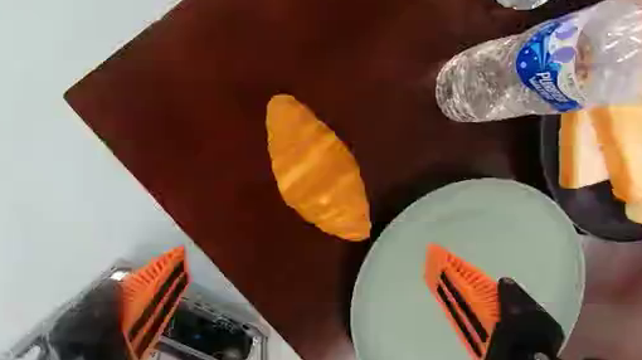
Q1. 10cm of clearance, enough for the orange-brown croissant? Write 1 for yes and 0 for no.
A1. 1

Q2. The length of the orange-brown croissant is what?
A2. around 13cm

Q3. dist the black plate @ (x=596, y=210) to the round pale green plate @ (x=521, y=243)?
A3. around 9cm

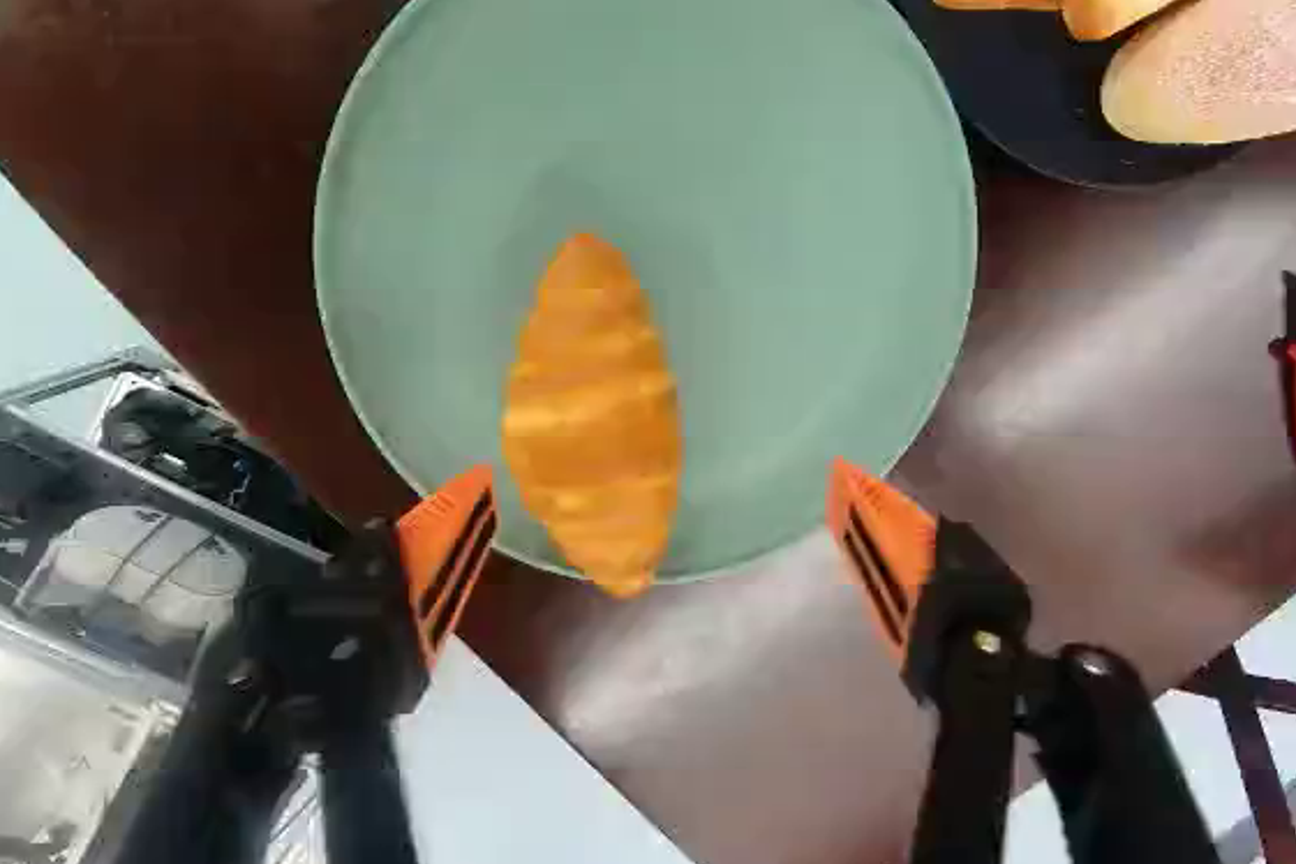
Q4. 10cm of clearance, enough for the croissant? Write 1 for yes and 0 for no.
A4. 1

Q5. The length of the croissant is what?
A5. around 13cm

Q6. dist the plate to the croissant?
A6. around 13cm

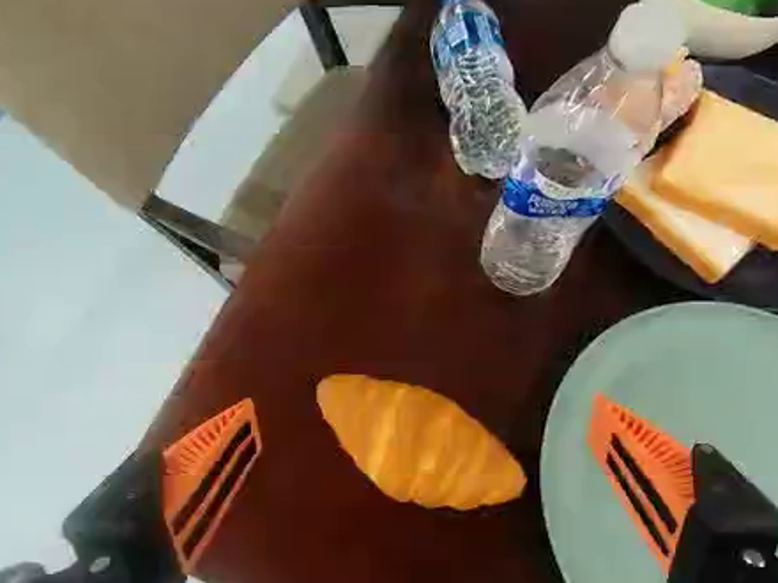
Q7. 11cm of clearance, enough for the golden croissant? Write 1 for yes and 0 for no.
A7. 1

Q8. The length of the golden croissant is what?
A8. around 13cm

